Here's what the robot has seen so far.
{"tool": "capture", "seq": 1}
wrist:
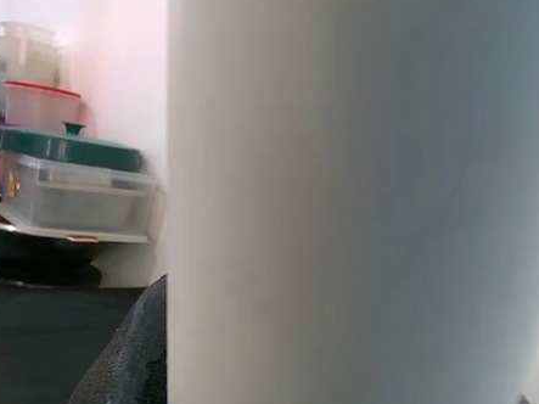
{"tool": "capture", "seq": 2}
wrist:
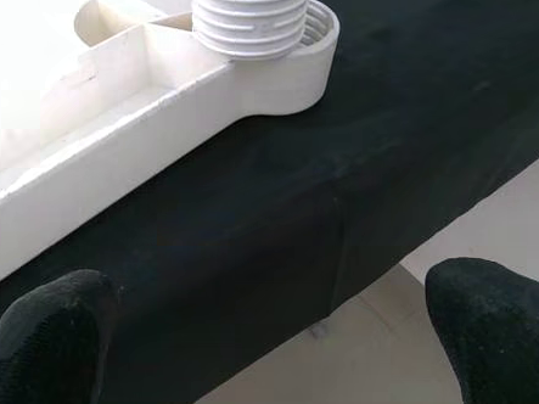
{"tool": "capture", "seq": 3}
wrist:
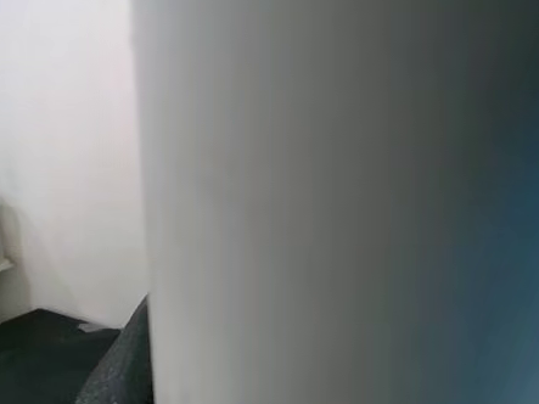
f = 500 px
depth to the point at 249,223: 5.5 centimetres.
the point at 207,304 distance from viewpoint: 5.9 centimetres.
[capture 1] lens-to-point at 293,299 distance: 5.3 centimetres.
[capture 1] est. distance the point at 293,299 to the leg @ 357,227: 1.1 centimetres.
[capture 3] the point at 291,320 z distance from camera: 5.6 centimetres.
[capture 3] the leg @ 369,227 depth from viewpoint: 5.1 centimetres.
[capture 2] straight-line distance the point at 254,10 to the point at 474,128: 14.5 centimetres.
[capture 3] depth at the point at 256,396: 5.8 centimetres.
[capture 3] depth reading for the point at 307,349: 5.6 centimetres.
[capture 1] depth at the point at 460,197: 4.9 centimetres.
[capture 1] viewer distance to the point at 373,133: 4.8 centimetres.
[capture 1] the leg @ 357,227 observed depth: 5.0 centimetres.
